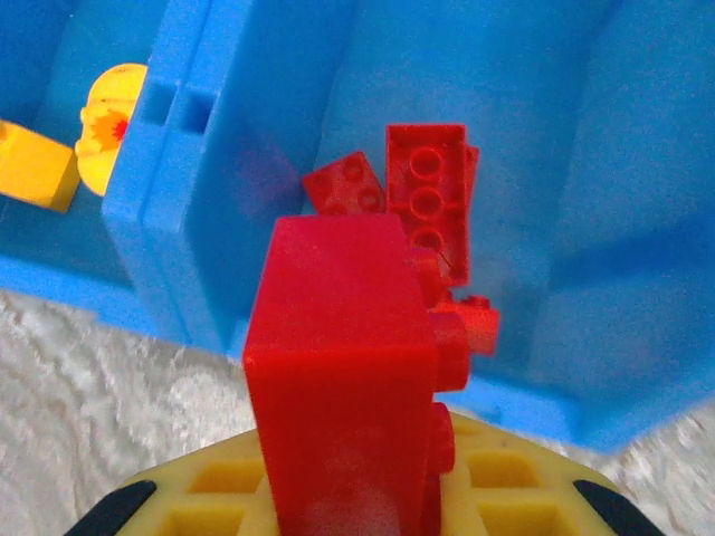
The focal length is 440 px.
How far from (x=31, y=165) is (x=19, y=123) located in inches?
1.57

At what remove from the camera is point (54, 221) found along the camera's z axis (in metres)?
0.224

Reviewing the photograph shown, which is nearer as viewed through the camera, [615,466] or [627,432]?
[627,432]

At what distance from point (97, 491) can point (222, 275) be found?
151mm

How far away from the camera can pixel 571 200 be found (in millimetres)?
209

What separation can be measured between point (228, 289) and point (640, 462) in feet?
0.659

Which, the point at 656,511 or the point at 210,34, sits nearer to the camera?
the point at 210,34

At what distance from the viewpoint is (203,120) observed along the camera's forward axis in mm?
115

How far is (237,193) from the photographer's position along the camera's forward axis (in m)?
0.136

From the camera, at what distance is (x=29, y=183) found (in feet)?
0.671

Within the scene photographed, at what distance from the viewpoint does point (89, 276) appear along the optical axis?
6.69 inches

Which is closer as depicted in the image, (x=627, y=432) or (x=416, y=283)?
(x=416, y=283)

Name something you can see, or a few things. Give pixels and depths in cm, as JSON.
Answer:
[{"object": "red lego", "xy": [335, 357], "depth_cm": 4.6}]

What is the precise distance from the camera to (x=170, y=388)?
0.703 feet

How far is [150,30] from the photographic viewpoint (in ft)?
0.777

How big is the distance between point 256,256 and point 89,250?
0.372ft

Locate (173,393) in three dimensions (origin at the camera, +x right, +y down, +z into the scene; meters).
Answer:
(-0.091, 0.062, 0.214)

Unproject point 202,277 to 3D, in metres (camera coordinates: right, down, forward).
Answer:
(-0.046, 0.003, 0.127)
